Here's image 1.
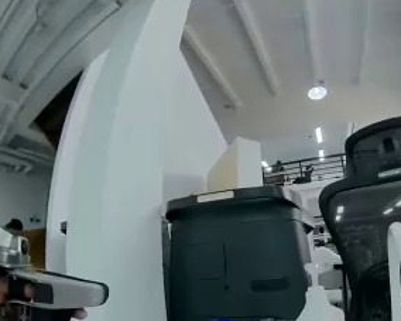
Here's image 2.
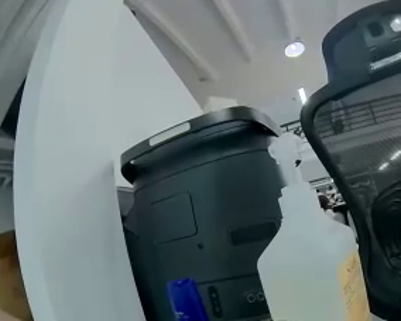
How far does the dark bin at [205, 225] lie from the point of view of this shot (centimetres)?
56 centimeters
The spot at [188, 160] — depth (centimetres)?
62 centimeters
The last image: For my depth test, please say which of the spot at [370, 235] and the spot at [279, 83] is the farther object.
the spot at [279, 83]
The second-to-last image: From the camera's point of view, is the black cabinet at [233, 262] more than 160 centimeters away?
no
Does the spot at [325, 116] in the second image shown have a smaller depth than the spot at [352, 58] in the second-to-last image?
yes
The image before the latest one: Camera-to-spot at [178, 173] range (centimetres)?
262 centimeters
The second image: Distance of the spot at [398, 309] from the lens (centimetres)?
28 centimeters
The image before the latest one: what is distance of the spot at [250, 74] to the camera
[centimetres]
599 centimeters
